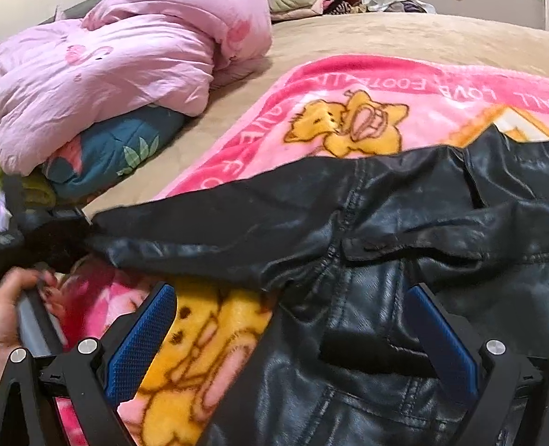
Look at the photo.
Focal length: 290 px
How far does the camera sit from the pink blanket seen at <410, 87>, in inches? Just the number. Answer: 17.7
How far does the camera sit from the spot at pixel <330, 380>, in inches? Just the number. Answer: 6.8
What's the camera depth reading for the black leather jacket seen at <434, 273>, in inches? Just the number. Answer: 6.9
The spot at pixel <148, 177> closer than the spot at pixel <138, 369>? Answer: nope
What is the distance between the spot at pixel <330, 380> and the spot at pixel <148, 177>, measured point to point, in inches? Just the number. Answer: 19.2
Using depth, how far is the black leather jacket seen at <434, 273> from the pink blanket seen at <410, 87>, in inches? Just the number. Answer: 16.7
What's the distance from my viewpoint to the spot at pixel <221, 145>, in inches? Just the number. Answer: 19.2
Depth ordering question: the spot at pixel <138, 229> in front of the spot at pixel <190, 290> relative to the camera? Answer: nope
